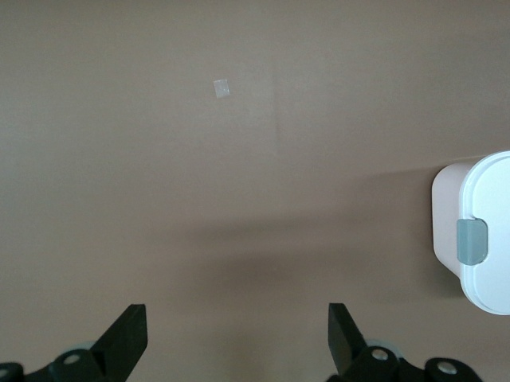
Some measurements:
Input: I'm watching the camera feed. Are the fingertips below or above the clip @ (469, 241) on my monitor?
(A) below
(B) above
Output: A
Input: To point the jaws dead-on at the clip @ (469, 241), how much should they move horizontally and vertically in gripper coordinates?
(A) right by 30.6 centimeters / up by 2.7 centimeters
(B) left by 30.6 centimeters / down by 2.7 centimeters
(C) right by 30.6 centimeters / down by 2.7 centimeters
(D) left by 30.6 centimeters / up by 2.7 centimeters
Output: C
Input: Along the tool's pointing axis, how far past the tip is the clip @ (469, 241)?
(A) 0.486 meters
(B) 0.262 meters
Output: B
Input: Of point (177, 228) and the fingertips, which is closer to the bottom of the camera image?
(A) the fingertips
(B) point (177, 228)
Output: A
